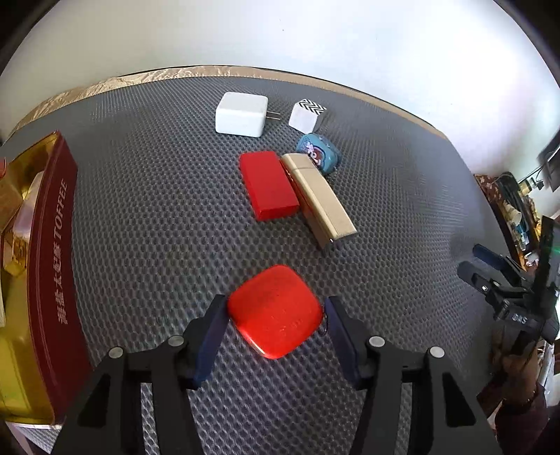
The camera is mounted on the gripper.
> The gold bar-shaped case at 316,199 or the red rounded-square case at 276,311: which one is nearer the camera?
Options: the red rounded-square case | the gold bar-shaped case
the red rounded-square case
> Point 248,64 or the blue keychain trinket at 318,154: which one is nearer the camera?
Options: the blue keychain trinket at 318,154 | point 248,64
the blue keychain trinket at 318,154
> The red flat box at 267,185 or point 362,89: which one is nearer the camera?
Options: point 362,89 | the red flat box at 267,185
the red flat box at 267,185
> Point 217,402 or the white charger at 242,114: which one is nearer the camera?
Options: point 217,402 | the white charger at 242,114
point 217,402
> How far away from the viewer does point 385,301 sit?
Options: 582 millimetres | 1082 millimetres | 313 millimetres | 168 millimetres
168 millimetres
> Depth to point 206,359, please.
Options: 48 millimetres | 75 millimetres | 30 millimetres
75 millimetres
